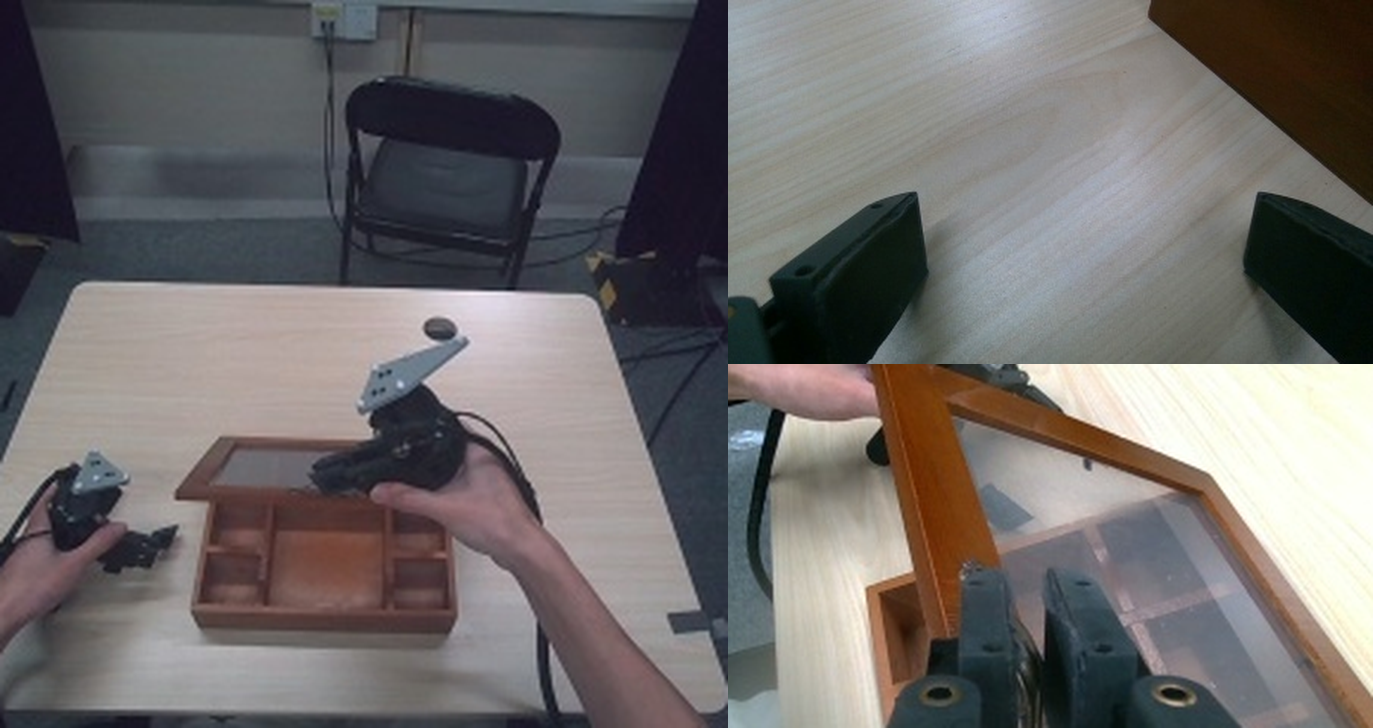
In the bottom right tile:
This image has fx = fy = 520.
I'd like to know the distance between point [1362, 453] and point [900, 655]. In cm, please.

33 cm

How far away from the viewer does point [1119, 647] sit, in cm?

8 cm

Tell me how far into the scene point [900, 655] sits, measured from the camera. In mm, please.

272 mm

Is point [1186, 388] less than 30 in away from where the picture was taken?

yes

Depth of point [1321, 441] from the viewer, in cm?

39 cm

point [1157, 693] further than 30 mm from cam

yes

